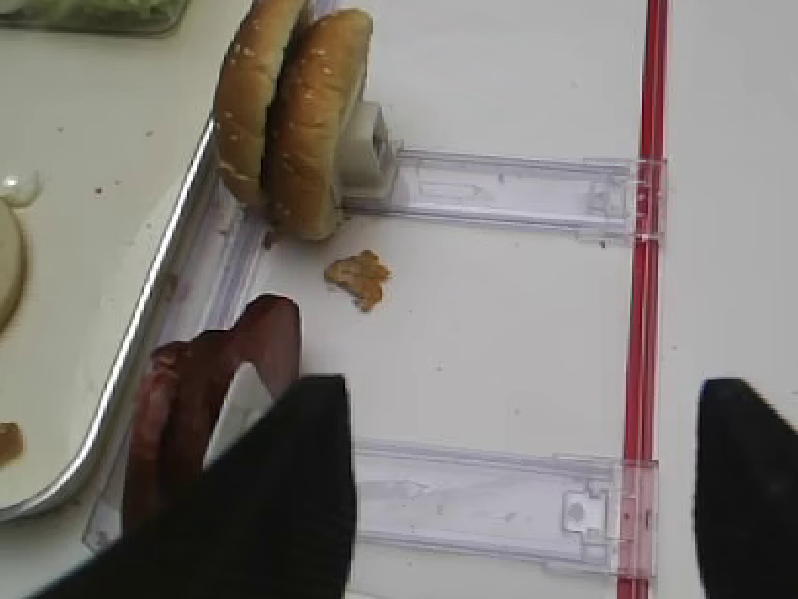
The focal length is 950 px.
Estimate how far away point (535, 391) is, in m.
0.35
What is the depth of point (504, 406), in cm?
34.8
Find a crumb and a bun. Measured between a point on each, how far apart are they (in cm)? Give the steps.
Crumb: at (358, 274), depth ≈ 38.0 cm
Bun: at (276, 20), depth ≈ 33.0 cm
Difference in the image plane ≈ 9.4 cm
Depth difference = 38.0 − 33.0 = 5.0 cm
Distance = √(difference in the image plane² + depth difference²) = √(9.4² + 5.0²) = 10.6 cm
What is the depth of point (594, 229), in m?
0.39
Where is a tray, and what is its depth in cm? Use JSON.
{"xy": [98, 114], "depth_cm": 42.8}
